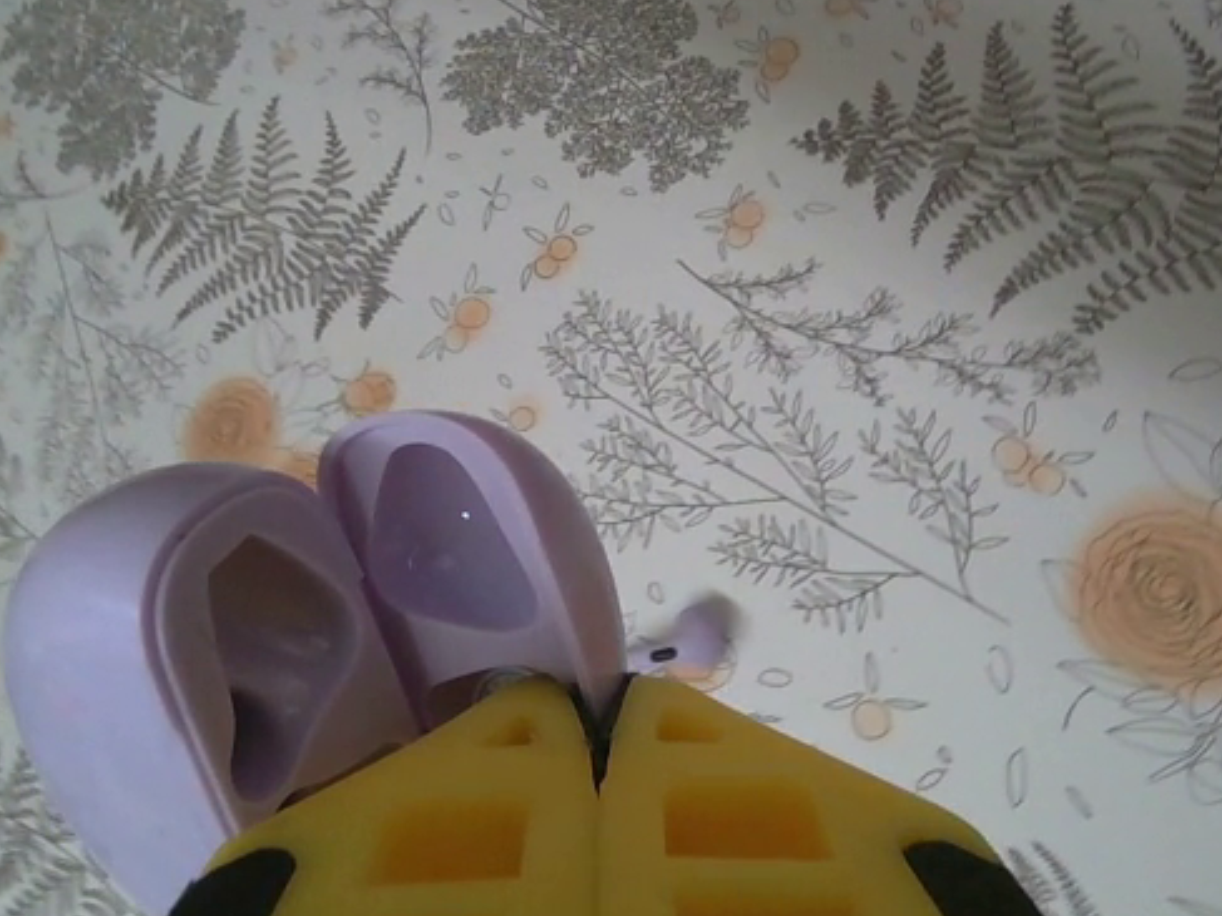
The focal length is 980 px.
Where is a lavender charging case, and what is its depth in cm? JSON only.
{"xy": [229, 636], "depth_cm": 7.8}
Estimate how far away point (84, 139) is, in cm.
43.1
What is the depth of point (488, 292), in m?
0.329
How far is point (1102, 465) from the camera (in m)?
0.248
